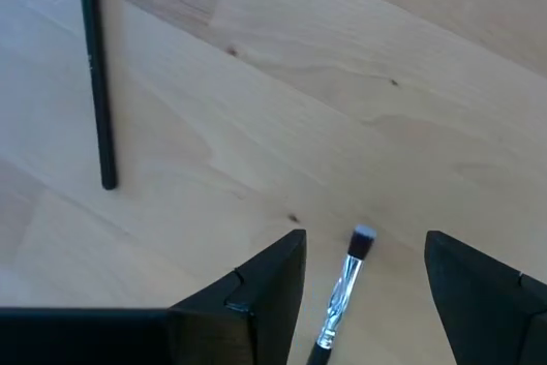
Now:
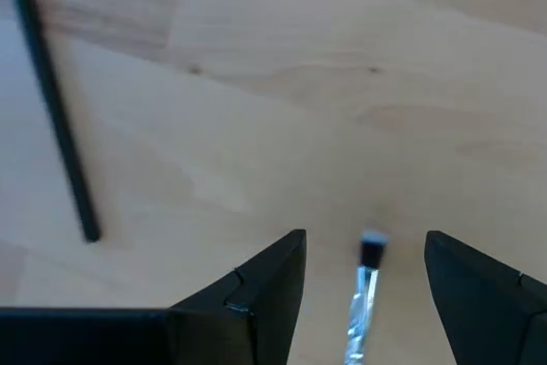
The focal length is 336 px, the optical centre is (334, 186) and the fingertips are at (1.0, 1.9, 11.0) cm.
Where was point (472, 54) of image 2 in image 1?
[483, 85]
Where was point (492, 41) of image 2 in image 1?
[503, 78]
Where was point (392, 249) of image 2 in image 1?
[379, 243]
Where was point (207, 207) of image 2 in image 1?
[219, 177]
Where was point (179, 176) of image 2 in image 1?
[199, 144]
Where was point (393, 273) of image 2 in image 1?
[376, 265]
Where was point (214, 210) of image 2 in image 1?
[225, 181]
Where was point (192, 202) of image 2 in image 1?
[206, 169]
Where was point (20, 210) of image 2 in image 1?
[48, 147]
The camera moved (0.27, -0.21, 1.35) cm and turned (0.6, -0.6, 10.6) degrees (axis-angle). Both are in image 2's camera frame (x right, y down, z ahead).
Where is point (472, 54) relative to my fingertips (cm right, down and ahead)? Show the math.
Match in image 1: (483, 85)
Lens distortion: small
With the camera's turn undone = (483, 85) rotated by (-0.6, 0.6, -10.6) degrees = (466, 62)
Parallax in y = 62 - 54 = 8 px, too small to triangulate
Depth by eye ≈ 11.7 cm
Right of the camera = (x - centre x) · depth / focal length = (472 - 334) · 11.7 / 336 = 4.8 cm
Down from the camera = (y - centre y) · depth / focal length = (54 - 186) · 11.7 / 336 = -4.6 cm
Offset = (right, down, depth) - fingertips = (4.8, -4.6, 11.7) - (1.0, 1.9, 11.0) = (3.8, -6.5, 0.7) cm
Between the fingers? no
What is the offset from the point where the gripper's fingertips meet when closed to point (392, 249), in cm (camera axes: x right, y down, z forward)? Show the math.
Match in image 1: (379, 243)
Lens distortion: small
With the camera's turn undone = (379, 243) rotated by (-0.6, 0.6, -10.6) degrees = (393, 237)
Parallax in y = 237 - 249 = -12 px
Pixels from centre = 237 - 186 = 51 px
Depth = (focal length · move down - pixels from centre · move ahead) / parallax = (336 · (-0.21) - 51 · 1.35) / (-12) = (-70.56 - 68.85) / (-12) = -139.41 / (-12) = 11.6 cm
Right of the camera = (x - centre x) · depth / focal length = (392 - 334) · 11.6 / 336 = 2.0 cm
Down from the camera = (y - centre y) · depth / focal length = (249 - 186) · 11.6 / 336 = 2.2 cm
Offset = (right, down, depth) - fingertips = (2.0, 2.2, 11.6) - (1.0, 1.9, 11.0) = (1.0, 0.3, 0.6) cm
Between the fingers? maybe
